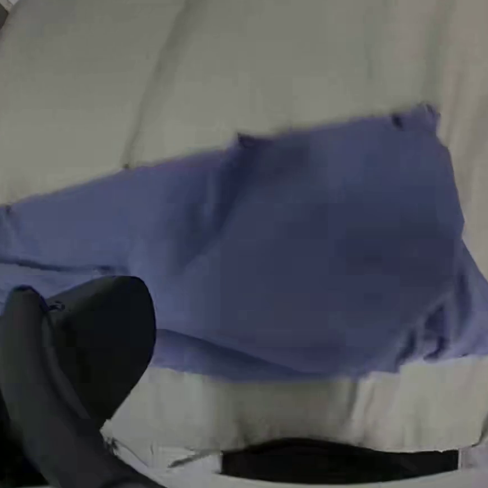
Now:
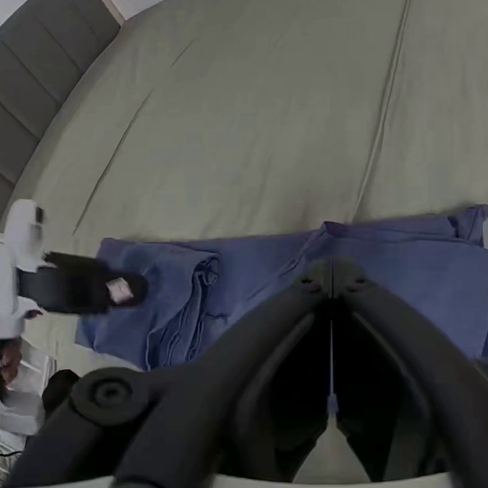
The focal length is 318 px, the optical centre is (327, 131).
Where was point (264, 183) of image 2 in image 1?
[67, 145]
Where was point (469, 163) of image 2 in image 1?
[229, 100]
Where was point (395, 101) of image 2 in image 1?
[178, 45]
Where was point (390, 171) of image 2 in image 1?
[156, 118]
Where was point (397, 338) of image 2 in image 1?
on the gripper
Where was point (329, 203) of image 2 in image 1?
[106, 157]
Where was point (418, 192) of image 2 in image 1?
[175, 136]
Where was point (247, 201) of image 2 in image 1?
[56, 165]
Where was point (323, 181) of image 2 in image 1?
[105, 136]
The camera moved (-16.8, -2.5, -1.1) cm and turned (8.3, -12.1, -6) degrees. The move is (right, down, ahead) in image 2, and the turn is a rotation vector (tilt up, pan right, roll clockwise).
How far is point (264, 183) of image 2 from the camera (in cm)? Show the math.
Match in image 1: (67, 145)
Lens distortion: too large to triangulate
Estimated depth ≈ 36.2 cm
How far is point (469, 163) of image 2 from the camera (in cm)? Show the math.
Match in image 1: (229, 100)
Lens distortion: too large to triangulate
Estimated depth ≈ 29.8 cm
